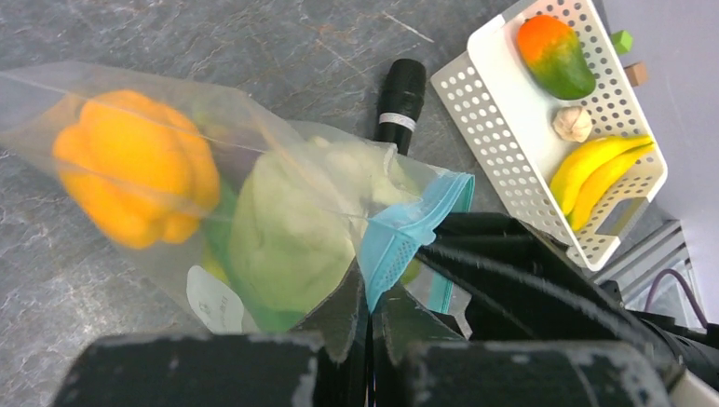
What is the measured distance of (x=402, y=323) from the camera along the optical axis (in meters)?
0.082

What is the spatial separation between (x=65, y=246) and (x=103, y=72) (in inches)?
5.50

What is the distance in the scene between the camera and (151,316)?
0.333 metres

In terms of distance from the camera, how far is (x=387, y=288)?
106mm

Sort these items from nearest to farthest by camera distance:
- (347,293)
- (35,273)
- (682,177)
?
(347,293), (35,273), (682,177)

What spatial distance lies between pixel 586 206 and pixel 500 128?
18.5 centimetres

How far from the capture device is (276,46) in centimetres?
38.9

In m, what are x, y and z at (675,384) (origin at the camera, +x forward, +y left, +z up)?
(0.117, -0.097, -0.055)

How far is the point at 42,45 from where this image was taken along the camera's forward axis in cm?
31.5

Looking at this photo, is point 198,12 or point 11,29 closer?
point 11,29

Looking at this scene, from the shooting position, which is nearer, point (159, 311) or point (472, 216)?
point (472, 216)

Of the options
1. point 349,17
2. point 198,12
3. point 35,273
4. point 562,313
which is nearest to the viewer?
point 562,313

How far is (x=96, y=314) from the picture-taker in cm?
31.8

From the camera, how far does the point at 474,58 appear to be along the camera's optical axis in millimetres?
393

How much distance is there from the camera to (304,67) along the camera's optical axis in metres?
0.400

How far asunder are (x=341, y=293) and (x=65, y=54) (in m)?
0.342

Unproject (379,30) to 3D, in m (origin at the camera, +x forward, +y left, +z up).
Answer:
(0.437, -0.022, 0.187)

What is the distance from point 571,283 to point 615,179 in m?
0.445

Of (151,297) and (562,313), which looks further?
(151,297)

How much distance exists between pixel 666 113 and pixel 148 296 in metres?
0.751

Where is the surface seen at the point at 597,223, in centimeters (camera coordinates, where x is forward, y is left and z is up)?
(48.8, -29.8, -2.6)

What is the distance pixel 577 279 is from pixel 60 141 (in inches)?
13.78

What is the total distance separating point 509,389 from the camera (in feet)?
0.098
